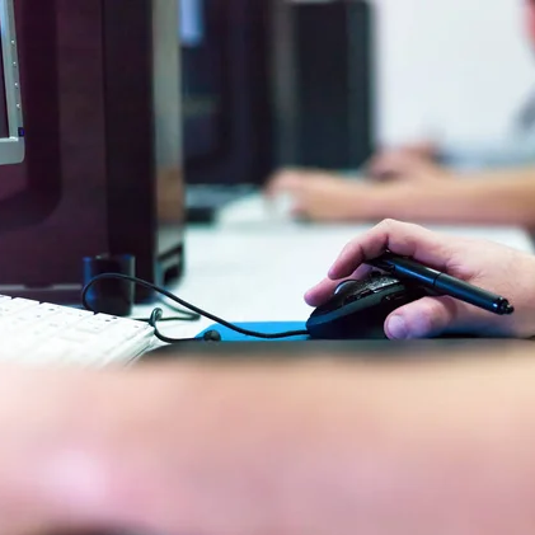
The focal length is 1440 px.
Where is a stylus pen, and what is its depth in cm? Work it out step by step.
Pixel: (442, 284)
Edge pixels: (375, 258), (514, 310)
Apparent size = sqrt((514 - 375)^2 + (310 - 258)^2) = 148 px
Physical size ≈ 11.0 cm
Depth = focal length * physical size / apparent size = 1440 * 11.0 / 148 = 107.0 cm
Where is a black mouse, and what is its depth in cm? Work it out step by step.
Pixel: (361, 308)
Edge pixels: (308, 331), (421, 286)
Apparent size = sqrt((421 - 308)^2 + (331 - 286)^2) = 122 px
Physical size ≈ 9.0 cm
Depth = focal length * physical size / apparent size = 1440 * 9.0 / 122 = 106.2 cm
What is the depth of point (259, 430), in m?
0.705
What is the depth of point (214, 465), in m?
0.705
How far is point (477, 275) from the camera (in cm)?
110.2
